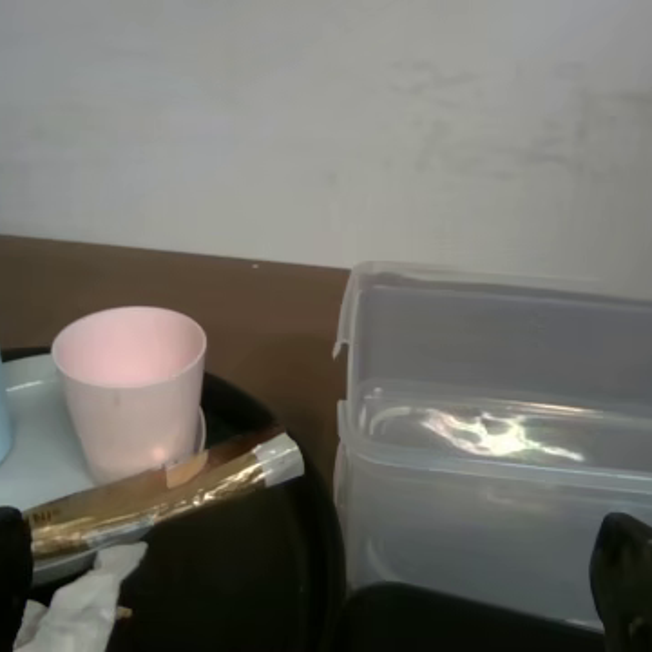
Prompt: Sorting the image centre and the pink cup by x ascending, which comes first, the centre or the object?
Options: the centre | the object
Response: the object

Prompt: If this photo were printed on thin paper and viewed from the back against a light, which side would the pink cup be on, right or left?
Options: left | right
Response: right

